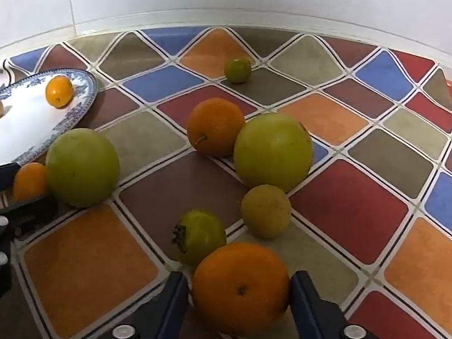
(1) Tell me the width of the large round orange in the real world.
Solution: 3.9 centimeters
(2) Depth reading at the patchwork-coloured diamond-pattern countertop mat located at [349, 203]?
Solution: 17.9 centimeters
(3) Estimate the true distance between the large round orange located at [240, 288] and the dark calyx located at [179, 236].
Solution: 4.3 centimeters
